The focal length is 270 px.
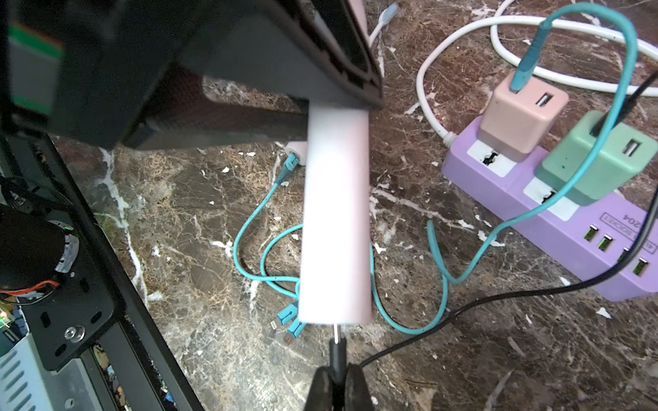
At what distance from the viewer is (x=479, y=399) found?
17.5 cm

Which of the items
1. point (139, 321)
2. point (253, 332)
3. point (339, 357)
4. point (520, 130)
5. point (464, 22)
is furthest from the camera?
point (464, 22)

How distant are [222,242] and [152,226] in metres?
0.079

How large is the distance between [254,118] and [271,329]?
173mm

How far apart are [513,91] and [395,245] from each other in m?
0.129

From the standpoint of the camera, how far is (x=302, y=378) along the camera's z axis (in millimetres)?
197

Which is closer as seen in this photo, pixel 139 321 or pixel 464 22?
pixel 139 321

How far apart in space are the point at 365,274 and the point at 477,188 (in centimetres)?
17.7

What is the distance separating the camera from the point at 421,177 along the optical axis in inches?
9.81

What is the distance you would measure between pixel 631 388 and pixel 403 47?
33.6cm

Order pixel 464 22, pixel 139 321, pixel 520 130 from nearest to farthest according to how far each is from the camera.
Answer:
pixel 520 130 → pixel 139 321 → pixel 464 22

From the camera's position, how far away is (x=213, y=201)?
0.274m

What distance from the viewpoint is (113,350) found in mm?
228

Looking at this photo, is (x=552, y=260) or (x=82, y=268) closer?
(x=552, y=260)

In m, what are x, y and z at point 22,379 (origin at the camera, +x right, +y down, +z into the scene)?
(-0.259, 0.137, 0.226)

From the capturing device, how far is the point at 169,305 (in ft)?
0.777

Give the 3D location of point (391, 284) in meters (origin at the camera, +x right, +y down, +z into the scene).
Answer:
(0.050, 0.060, 0.215)

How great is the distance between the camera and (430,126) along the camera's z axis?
10.65 inches

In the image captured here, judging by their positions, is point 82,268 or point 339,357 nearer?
point 339,357

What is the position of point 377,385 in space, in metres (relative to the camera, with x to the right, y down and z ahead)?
(0.035, 0.121, 0.187)

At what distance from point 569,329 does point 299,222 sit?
219 millimetres

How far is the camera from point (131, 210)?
0.285 m

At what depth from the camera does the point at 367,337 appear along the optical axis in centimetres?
20.1
